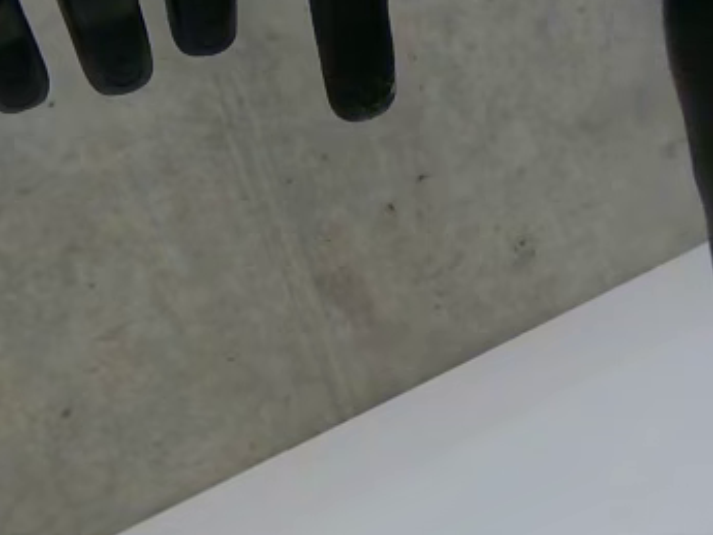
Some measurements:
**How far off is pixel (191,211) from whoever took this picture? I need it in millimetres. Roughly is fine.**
Approximately 638 mm.

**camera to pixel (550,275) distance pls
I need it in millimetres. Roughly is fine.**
Close to 769 mm.

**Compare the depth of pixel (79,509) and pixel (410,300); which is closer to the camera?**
Pixel (79,509) is closer.

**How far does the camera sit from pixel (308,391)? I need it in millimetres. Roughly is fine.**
Somewhere near 672 mm.

